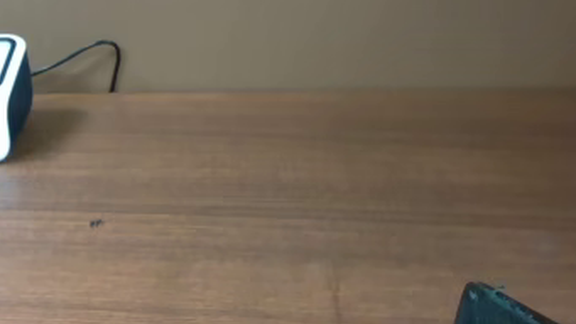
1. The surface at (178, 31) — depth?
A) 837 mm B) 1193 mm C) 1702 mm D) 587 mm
D)
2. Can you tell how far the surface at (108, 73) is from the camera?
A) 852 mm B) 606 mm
B)
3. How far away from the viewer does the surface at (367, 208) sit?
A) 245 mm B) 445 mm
B)
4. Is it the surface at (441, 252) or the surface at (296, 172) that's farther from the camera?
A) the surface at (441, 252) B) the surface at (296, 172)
B)
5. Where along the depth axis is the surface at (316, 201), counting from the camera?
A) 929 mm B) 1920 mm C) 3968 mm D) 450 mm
D)
